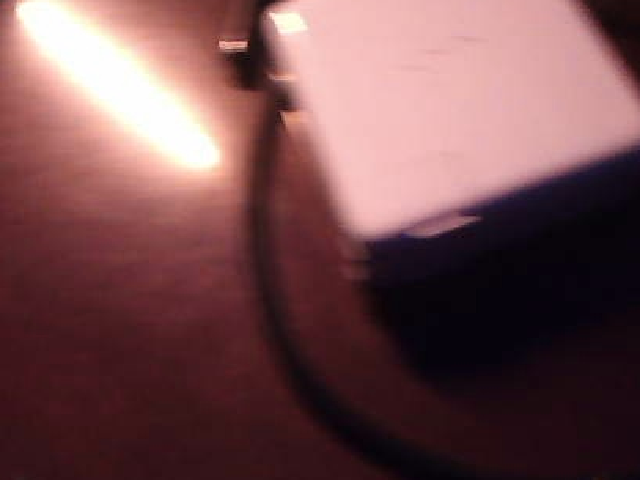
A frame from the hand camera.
Operator: distance camera the surface at <153, 129>
Round it. Use a full sentence.
Robot: In this image, the depth of the surface at <153, 129> is roughly 21 centimeters.
Operator: How far does the surface at <167, 436> lie from the point of view of this shot? Round it. Use a full sentence.
Robot: The surface at <167, 436> lies at roughly 17 centimeters from the camera.
Operator: Need depth of the surface at <52, 202> from the camera. Round it. Use a full sentence.
Robot: From the lens, the surface at <52, 202> is about 20 centimeters away.
Operator: If you stretched a string from the surface at <167, 436> straight to the surface at <96, 25>, how long would it be? Round it. Use a full sentence.
Robot: In the real scene, the surface at <167, 436> and the surface at <96, 25> are separated by 14 centimeters, point to point.
Operator: What is the depth value of the surface at <30, 299>? Round it. Use a full sentence.
Robot: From where the picture was taken, the surface at <30, 299> is about 19 centimeters away.
Operator: Give me the depth of the surface at <491, 188>. Round it. Use a full sentence.
Robot: In camera coordinates, the surface at <491, 188> has a depth of 16 centimeters.
Operator: depth of the surface at <604, 479>
Round it. Use a full sentence.
Robot: The surface at <604, 479> sits 15 centimeters from the camera.
Operator: I'd like the distance from the camera to the surface at <96, 25>. Round it. Use a full sentence.
Robot: The depth of the surface at <96, 25> is 23 centimeters.
